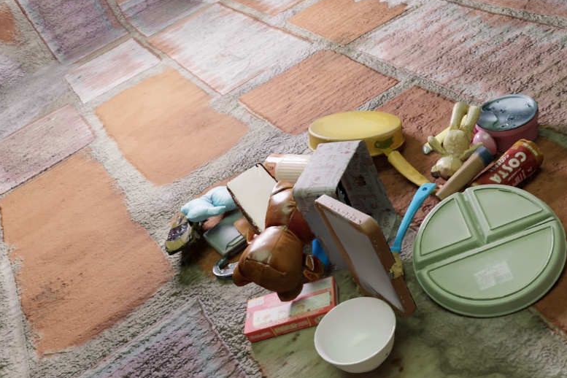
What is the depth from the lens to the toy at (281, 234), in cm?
108.7
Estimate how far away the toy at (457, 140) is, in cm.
120.8
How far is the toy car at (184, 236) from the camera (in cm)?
132.1
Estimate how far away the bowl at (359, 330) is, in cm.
93.8
